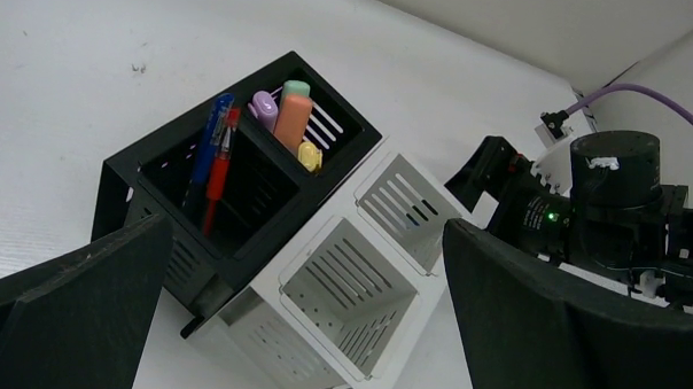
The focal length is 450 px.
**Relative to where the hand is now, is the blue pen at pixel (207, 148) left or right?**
left

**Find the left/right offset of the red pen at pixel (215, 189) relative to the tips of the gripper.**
left 6.8 centimeters

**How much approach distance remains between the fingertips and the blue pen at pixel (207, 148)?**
11.9 centimeters

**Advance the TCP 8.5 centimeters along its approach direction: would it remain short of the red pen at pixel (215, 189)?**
yep

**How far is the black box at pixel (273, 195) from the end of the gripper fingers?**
17.9 centimeters

